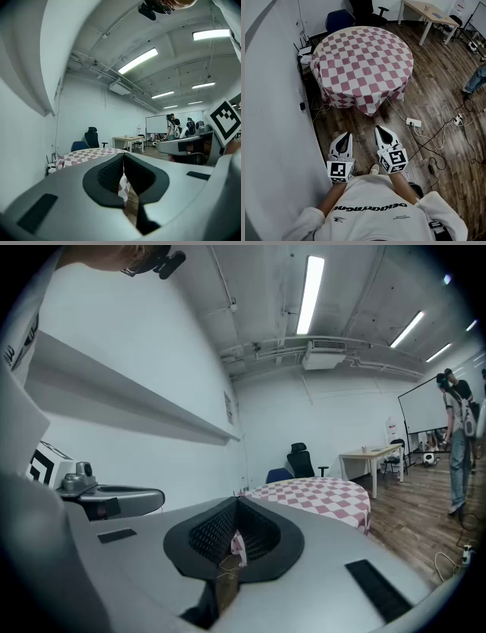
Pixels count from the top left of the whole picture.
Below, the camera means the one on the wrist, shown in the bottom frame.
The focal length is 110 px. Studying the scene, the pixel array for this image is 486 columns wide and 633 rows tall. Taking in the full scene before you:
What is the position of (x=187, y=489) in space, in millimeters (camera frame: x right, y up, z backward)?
(-409, -385, -785)

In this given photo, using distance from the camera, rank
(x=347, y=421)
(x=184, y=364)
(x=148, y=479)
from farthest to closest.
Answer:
(x=347, y=421) > (x=184, y=364) > (x=148, y=479)

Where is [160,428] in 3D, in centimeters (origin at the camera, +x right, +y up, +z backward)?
(-52.6, 7.0, -66.2)

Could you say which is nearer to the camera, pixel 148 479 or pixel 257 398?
pixel 148 479

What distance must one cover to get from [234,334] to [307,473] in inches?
108.21

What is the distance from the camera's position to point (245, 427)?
8.200 ft

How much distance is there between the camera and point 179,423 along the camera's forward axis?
84.5cm

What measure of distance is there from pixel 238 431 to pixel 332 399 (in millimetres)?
2329

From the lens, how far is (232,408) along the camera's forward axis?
6.929ft

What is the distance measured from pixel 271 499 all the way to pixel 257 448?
162.8 cm

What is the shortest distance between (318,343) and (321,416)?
1.508 m

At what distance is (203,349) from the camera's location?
112.9 centimetres

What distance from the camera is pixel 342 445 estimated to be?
2.053 metres

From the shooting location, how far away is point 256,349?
63.20 inches

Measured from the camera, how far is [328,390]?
223.4 cm

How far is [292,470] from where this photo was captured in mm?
2213

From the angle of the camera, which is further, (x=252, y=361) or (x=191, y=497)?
(x=252, y=361)

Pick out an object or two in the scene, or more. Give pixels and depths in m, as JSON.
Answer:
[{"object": "checkered tablecloth", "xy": [322, 495], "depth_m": 0.649}]
